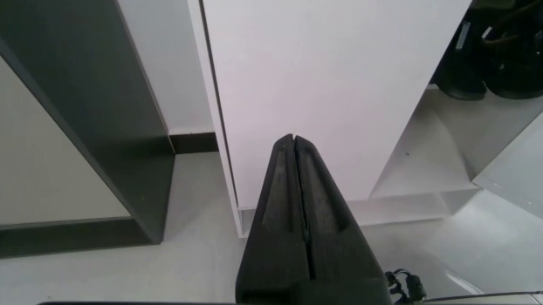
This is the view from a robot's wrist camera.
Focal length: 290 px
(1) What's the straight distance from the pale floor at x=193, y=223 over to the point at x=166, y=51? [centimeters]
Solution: Around 35.4 centimeters.
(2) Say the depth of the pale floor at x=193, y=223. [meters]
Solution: Around 0.613 meters.
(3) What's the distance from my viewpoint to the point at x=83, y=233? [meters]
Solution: Around 0.534 meters.
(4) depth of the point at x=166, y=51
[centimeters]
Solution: Around 53.8 centimeters.
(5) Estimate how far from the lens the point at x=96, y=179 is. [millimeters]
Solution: Around 400 millimeters.
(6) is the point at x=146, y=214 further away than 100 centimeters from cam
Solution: No.
